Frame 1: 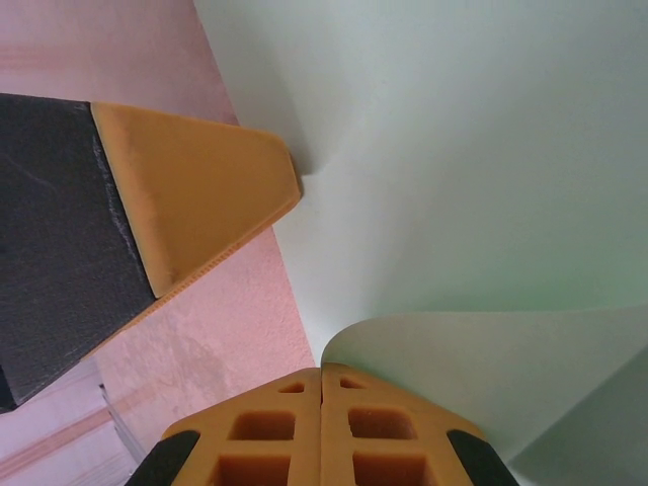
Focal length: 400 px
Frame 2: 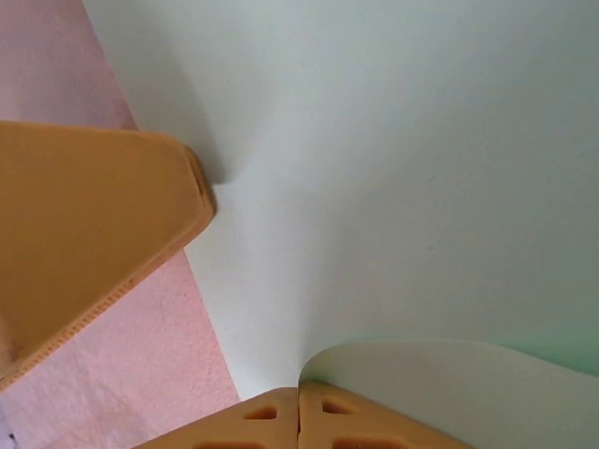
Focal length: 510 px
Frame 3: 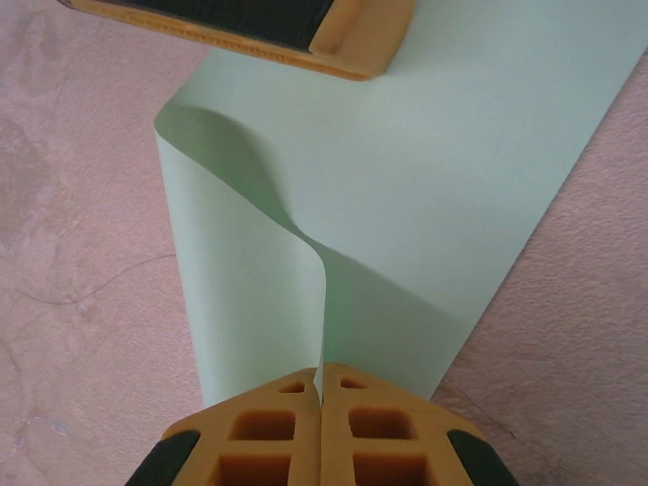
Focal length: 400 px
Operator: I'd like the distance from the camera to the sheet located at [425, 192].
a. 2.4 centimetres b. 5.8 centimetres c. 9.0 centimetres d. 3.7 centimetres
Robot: c
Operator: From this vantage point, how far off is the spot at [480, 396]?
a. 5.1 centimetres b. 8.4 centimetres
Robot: b
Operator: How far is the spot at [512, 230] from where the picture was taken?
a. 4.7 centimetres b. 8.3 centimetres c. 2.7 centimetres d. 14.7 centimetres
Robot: b
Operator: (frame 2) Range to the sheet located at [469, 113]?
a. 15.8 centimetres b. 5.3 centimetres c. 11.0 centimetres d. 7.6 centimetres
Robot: b
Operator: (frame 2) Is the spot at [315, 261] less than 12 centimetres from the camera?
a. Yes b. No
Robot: a
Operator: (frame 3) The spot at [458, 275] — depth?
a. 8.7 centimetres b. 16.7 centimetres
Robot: a
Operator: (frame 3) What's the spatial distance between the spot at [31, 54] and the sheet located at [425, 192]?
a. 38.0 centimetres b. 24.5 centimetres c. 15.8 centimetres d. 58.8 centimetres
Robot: c
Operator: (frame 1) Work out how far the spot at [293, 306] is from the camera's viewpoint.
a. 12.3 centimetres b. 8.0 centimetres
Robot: a
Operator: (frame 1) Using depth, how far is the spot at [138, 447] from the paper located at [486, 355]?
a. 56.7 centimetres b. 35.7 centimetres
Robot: a
